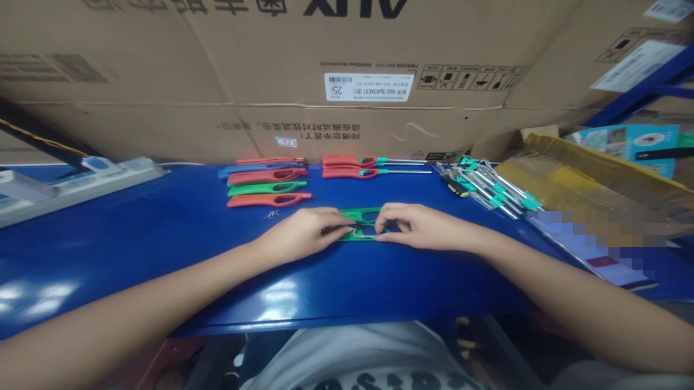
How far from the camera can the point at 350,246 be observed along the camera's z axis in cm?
26.4

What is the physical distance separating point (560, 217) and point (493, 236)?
8.81 inches

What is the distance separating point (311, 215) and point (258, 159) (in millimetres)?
294

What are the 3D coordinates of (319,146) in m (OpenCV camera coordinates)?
(-0.076, -0.149, 0.404)

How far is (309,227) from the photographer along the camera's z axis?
0.696 feet

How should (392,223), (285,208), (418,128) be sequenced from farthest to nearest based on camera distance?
1. (418,128)
2. (285,208)
3. (392,223)

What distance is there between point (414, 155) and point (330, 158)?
214mm

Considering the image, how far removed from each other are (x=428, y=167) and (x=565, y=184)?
245 mm

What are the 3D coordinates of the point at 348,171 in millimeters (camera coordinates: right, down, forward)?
(-10, -73, 404)

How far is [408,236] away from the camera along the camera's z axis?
0.233 metres

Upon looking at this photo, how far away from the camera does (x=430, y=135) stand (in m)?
0.385

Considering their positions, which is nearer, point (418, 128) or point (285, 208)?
point (285, 208)

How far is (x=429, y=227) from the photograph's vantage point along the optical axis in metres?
0.220

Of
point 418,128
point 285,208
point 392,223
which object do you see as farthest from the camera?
point 418,128

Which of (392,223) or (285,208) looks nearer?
(392,223)

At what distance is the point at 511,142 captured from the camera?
435 mm

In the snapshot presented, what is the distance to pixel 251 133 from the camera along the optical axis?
366mm

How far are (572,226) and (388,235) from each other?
0.322 metres

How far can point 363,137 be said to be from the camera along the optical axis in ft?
1.257

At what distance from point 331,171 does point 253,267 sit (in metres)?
0.281

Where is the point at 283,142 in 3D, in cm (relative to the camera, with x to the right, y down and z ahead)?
(-15.4, -15.5, 38.7)

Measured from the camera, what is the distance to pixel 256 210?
32.0 cm
